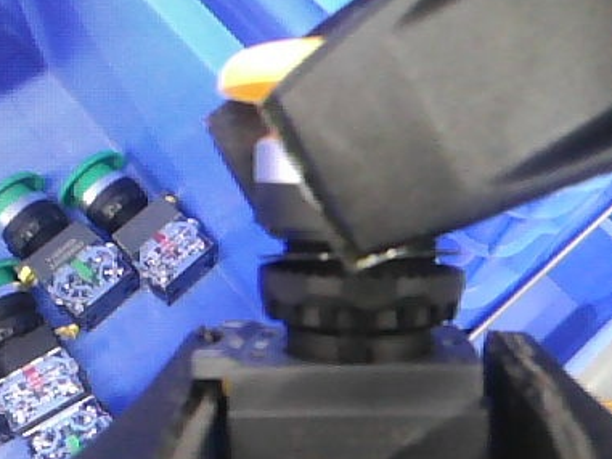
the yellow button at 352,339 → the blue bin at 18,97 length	40.5 centimeters
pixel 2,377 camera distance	35.3 centimeters
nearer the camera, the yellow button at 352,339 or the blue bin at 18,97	the yellow button
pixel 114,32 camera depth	33.2 centimeters
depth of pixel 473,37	8.1 centimeters
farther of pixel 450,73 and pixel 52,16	pixel 52,16
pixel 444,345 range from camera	9.1 centimeters
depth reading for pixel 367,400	8.5 centimeters
